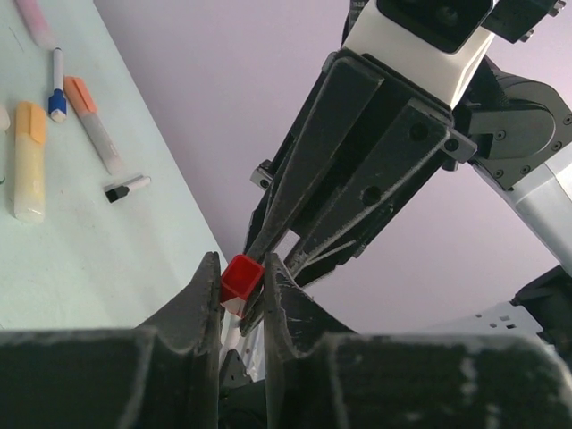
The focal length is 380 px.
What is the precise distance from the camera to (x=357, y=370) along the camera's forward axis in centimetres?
3.3

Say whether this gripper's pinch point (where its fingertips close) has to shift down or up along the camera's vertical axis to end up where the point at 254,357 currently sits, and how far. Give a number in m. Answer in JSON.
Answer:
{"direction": "down", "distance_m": 0.202}

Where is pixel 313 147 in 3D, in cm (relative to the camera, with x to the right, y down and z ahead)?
(1.2, -2.9, 17.2)

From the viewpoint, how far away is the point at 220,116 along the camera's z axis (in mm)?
658

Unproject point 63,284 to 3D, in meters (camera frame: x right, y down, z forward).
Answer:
(-0.179, 0.056, 0.293)

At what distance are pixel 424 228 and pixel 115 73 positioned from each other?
55.9 centimetres

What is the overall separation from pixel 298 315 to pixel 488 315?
39.7 cm

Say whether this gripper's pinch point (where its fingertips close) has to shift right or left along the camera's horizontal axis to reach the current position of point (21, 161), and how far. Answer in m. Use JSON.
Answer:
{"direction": "left", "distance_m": 0.197}

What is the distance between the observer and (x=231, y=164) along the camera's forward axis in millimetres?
679

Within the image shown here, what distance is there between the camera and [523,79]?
0.832 feet

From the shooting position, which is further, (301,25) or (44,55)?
(301,25)

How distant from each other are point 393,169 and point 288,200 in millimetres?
47

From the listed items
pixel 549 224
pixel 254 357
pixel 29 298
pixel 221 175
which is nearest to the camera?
pixel 29 298

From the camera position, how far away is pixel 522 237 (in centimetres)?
68.4

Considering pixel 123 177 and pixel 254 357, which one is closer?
pixel 123 177

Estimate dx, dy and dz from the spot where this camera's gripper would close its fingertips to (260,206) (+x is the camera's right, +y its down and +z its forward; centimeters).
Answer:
(0.0, -2.3, 7.1)

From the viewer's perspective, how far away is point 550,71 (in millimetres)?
585

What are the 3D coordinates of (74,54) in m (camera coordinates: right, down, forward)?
(-0.262, -0.198, 0.453)

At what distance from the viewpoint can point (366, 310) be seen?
735 mm

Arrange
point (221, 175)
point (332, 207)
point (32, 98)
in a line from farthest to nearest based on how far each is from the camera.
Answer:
point (221, 175), point (32, 98), point (332, 207)

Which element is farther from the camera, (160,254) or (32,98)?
(160,254)

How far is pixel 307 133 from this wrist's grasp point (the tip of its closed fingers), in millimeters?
64

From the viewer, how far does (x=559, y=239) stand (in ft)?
1.022

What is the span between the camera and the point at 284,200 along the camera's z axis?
171mm

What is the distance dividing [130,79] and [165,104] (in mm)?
78

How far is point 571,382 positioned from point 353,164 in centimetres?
14.5

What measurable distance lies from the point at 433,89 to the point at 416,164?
36mm
